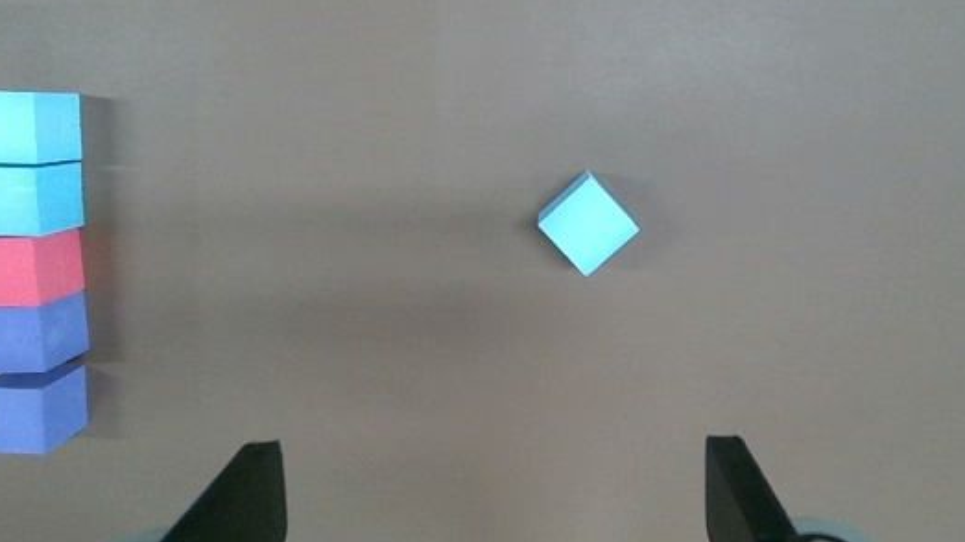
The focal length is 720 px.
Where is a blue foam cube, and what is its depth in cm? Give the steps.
Location: (15, 340)
Edges: (27, 307), (36, 370)
Span in the image = sqrt((36 - 27)**2 + (370 - 307)**2) = 64 px
True span ~ 5.7 cm
Distance = focal length * true span / span in the image = 720 * 5.7 / 64 = 64.1 cm
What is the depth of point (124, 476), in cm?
69.5
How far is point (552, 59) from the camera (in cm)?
63.0
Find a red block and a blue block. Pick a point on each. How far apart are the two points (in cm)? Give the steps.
Red block: pixel (15, 271), depth ~ 60.6 cm
Blue block: pixel (585, 223), depth ~ 59.1 cm
Offset in the image plane ~ 48.9 cm
Depth offset = 60.6 - 59.1 = 1.5 cm
Distance = sqrt(offset in the image plane**2 + depth offset**2) = sqrt(48.9**2 + 1.5**2) = 48.9 cm
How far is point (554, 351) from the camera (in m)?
0.665
